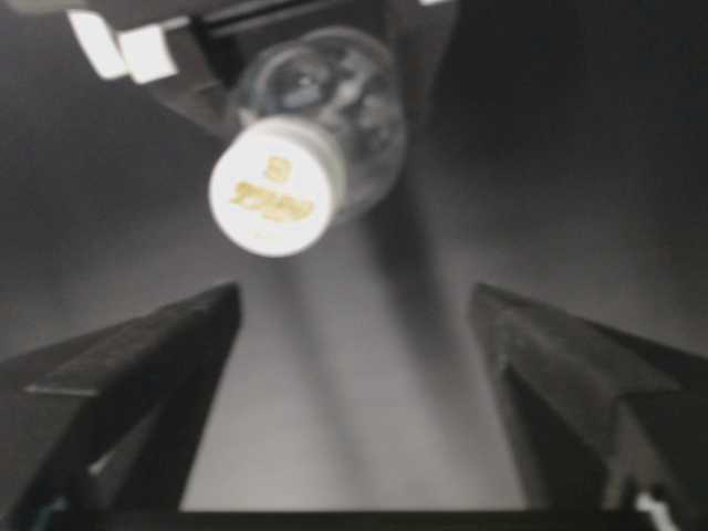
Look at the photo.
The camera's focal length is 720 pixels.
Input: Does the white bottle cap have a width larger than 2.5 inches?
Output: no
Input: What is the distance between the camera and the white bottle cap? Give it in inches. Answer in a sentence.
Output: The white bottle cap sits about 7.3 inches away.
